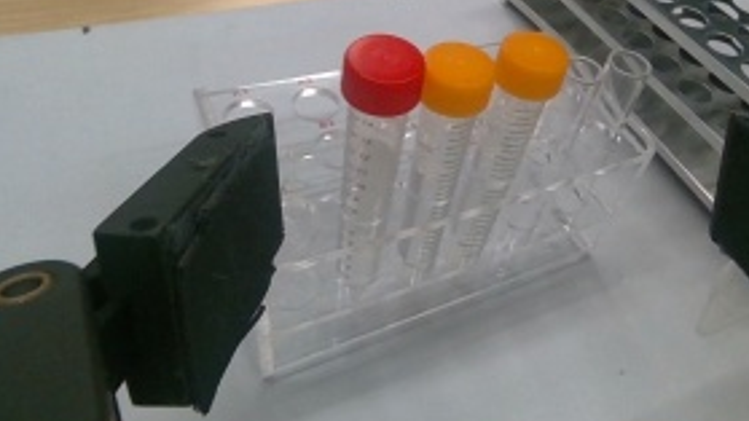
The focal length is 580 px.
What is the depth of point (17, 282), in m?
0.062
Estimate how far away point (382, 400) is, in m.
0.210
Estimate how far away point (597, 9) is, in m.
0.342
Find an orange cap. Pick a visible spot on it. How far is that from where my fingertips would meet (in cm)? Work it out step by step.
Where the fingertips would meet: at (490, 172), depth ≈ 11.2 cm
Orange cap: at (460, 65), depth ≈ 15.7 cm
Ahead = object depth − fingertip depth = 15.7 − 11.2 = 4.5 cm
Right of the fingertips ≈ -0.4 cm
Down from the fingertips ≈ -2.6 cm
Total distance = √(ahead² + right² + down²) = √(4.5² + (-0.4)² + (-2.6)²) = 5.2 cm
